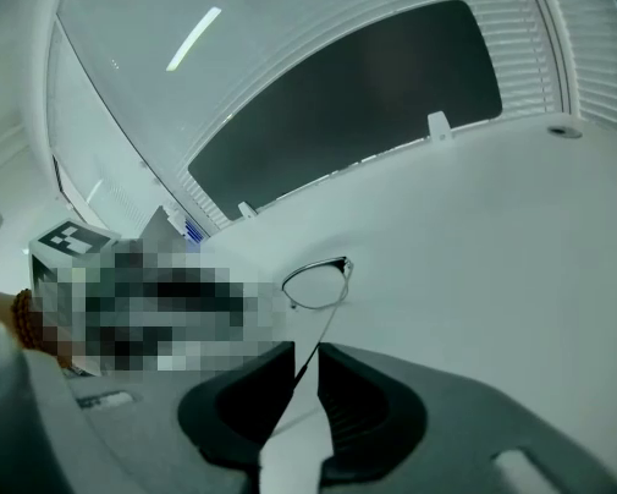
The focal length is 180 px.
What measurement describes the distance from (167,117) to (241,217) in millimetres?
410

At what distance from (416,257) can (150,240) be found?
4.056ft

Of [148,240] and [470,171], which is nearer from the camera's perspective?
[470,171]

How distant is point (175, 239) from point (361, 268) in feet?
3.02

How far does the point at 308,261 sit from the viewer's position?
24.6 centimetres

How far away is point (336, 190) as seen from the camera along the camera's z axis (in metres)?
0.37

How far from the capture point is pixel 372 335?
131 mm

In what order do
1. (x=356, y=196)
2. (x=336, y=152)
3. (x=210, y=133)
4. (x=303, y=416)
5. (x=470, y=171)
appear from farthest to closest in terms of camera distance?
(x=210, y=133) > (x=336, y=152) > (x=356, y=196) > (x=470, y=171) > (x=303, y=416)

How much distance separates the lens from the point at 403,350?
0.360 ft

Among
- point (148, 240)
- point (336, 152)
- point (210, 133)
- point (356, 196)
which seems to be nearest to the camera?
point (356, 196)

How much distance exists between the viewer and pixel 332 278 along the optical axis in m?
0.20

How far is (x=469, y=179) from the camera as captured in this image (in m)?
0.19

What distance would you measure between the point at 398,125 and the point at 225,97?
422 millimetres

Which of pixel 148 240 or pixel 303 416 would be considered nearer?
pixel 303 416

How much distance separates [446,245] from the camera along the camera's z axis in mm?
149

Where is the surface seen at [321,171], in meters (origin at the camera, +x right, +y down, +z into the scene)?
(0.033, -0.181, 0.426)

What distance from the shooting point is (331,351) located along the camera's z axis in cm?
9.2

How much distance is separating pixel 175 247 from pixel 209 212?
0.39 meters

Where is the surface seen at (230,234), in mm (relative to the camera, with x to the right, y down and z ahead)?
(-249, -41, 561)

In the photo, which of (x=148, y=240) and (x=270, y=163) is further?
(x=148, y=240)

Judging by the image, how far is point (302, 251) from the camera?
0.27m

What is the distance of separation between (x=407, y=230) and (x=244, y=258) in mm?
298

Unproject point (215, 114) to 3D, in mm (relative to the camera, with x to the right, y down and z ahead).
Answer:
(-251, -361, 406)
